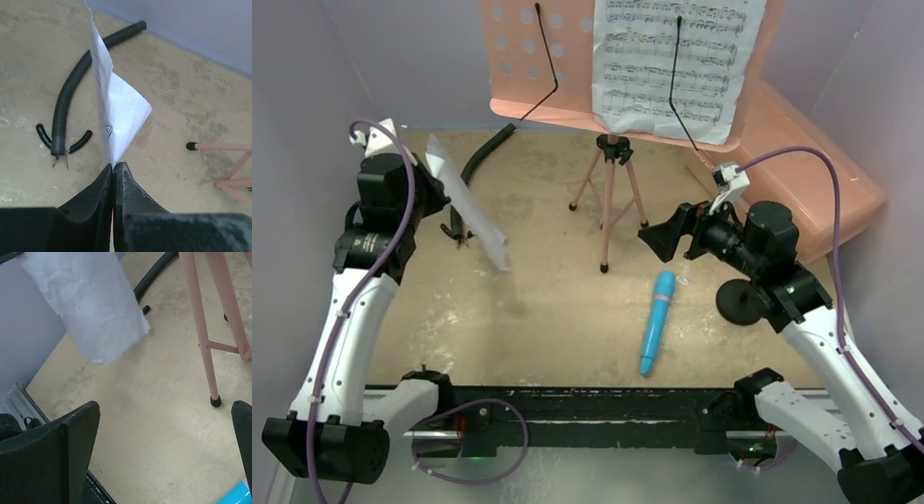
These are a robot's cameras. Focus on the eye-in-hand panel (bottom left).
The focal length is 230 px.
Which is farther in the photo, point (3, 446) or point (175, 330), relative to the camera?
point (175, 330)

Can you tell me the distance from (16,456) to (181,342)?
0.471m

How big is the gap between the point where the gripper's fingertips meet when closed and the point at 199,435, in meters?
0.288

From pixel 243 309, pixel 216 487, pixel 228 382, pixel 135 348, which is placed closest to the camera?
pixel 216 487

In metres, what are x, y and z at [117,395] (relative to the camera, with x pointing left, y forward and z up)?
(0.018, 0.555, -0.041)

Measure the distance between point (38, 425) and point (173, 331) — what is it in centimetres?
44.8

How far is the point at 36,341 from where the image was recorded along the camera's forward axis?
800 mm

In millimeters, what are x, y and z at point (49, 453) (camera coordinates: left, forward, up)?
(29, 94, -29)

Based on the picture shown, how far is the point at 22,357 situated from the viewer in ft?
2.626

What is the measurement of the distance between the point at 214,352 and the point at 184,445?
0.195 metres

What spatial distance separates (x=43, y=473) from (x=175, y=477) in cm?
35.8

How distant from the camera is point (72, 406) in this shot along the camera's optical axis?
2.077 ft

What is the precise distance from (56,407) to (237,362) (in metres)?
0.491

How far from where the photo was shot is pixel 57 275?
1.321 ft

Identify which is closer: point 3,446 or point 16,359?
point 3,446

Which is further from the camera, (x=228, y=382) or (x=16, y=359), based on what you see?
(x=16, y=359)

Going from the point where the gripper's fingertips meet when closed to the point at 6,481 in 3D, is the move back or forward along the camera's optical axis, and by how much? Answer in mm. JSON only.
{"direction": "back", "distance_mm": 76}

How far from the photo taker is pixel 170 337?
0.531 meters

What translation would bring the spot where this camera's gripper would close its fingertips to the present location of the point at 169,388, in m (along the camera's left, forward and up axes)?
(-0.067, 0.329, -0.005)

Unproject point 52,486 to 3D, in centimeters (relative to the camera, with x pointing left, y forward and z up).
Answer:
(2.8, 9.6, -4.3)

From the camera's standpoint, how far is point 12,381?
0.820m

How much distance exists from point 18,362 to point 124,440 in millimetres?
489

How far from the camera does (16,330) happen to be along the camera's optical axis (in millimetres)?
755

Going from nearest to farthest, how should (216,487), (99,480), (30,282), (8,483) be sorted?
1. (8,483)
2. (216,487)
3. (99,480)
4. (30,282)

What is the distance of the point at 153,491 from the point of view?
16.15 inches

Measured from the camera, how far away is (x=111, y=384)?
58.2 cm

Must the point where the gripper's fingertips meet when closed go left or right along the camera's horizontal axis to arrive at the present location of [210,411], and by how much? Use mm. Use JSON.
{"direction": "right", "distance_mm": 130}
